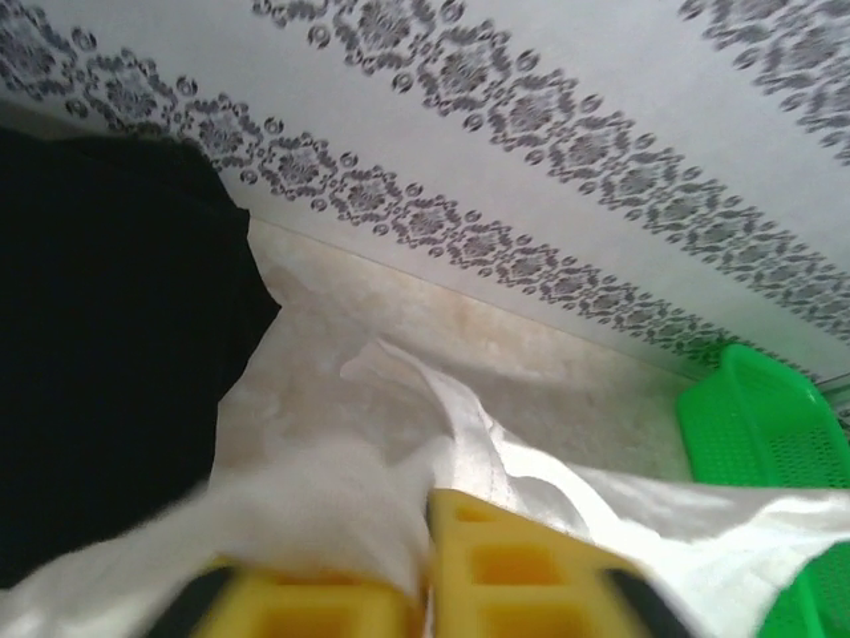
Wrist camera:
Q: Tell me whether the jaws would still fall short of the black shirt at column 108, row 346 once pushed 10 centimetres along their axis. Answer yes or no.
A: Yes.
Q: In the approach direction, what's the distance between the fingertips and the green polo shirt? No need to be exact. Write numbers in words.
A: Not in frame.
